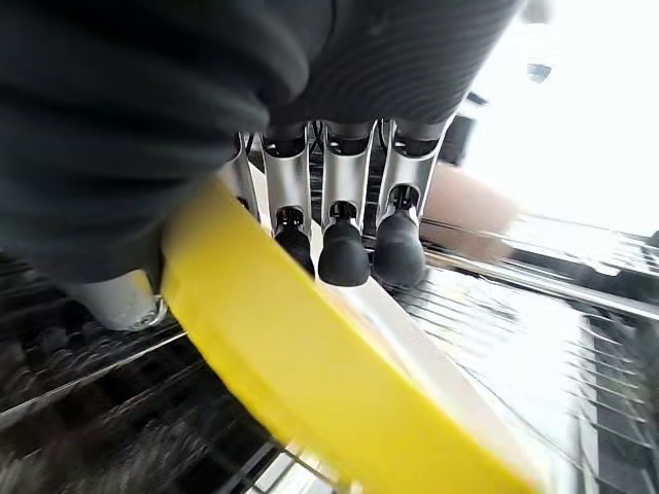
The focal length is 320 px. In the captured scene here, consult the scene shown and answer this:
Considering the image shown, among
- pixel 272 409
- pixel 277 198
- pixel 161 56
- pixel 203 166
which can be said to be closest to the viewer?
pixel 161 56

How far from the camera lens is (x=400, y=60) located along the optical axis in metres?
0.061

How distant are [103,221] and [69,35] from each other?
3.9 centimetres

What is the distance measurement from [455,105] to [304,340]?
0.243 ft

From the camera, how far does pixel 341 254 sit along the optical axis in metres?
0.136

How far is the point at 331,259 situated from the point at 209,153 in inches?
3.09

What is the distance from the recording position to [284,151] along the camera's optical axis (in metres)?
0.118

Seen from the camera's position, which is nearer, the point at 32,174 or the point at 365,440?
the point at 32,174

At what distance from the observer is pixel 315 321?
9.4cm

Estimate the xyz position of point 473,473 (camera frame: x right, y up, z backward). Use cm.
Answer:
(4.4, -5.7, -9.0)

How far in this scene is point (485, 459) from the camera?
0.296ft

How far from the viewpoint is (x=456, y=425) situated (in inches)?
3.60

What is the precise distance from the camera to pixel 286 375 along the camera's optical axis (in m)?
0.093

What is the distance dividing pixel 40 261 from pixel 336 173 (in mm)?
100

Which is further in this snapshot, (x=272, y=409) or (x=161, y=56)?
(x=272, y=409)

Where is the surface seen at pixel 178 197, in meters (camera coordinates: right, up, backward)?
(-0.032, 0.016, -0.078)

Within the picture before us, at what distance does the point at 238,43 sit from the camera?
4.6 cm

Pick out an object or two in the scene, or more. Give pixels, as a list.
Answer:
- yellow plate (310, 382)
